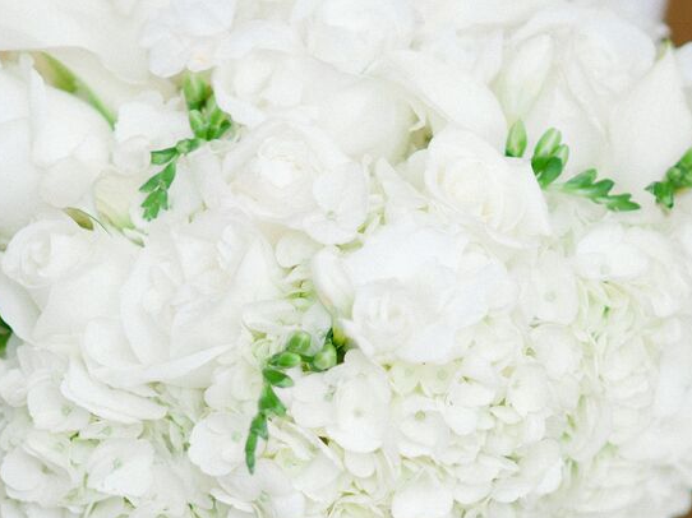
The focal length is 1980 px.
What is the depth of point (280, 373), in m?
0.61
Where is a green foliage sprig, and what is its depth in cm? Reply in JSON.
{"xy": [201, 135], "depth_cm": 63.2}
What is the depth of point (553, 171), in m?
0.63
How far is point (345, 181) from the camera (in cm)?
61.6
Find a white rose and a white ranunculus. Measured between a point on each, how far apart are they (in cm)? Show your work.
White rose: at (183, 301), depth ≈ 61.6 cm
White ranunculus: at (410, 292), depth ≈ 60.3 cm
Difference in the image plane ≈ 7.0 cm
Depth difference = 61.6 − 60.3 = 1.3 cm
Straight-line distance = √(difference in the image plane² + depth difference²) = √(7.0² + 1.3²) = 7.1 cm
